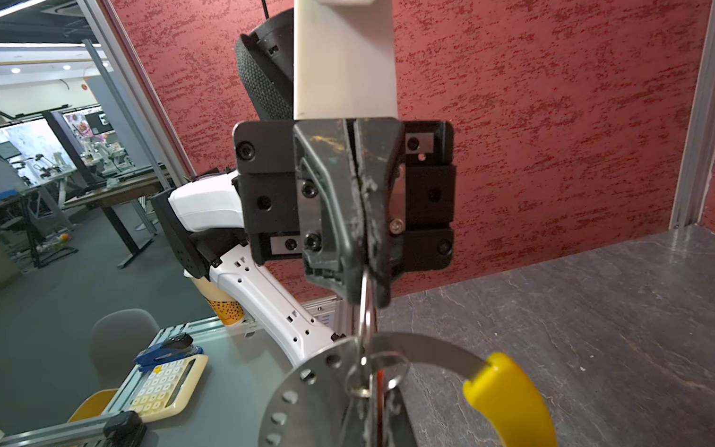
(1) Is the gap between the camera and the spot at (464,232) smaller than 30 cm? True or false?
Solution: false
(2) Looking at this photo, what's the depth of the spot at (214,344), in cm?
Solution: 76.6 cm, roughly.
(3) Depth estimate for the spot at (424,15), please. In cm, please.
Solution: Roughly 54.3 cm.
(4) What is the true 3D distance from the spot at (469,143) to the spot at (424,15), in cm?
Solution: About 23.2 cm, straight-line.
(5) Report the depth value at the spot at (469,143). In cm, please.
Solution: The depth is 63.4 cm.
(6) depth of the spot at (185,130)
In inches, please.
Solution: Looks like 24.8 in.
